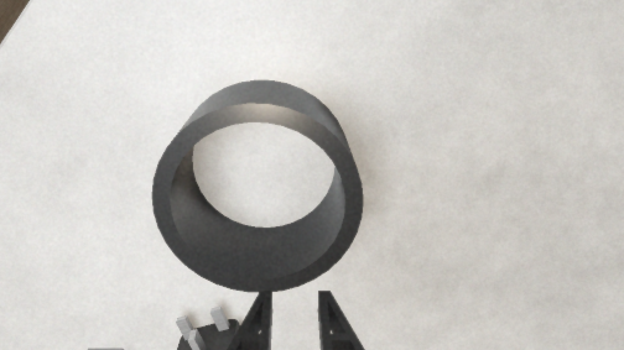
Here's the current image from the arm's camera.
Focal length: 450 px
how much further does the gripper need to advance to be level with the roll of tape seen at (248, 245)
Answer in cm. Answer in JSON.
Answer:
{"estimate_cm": 6.8}
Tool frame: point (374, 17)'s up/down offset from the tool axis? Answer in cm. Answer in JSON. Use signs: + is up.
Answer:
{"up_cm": 8.6}
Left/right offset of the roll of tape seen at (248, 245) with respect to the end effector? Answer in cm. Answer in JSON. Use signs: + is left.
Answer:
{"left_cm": 2.4}
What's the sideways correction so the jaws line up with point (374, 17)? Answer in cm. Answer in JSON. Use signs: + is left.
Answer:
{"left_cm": -3.7}
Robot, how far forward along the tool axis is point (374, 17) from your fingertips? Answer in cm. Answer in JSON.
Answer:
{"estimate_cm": 9.5}
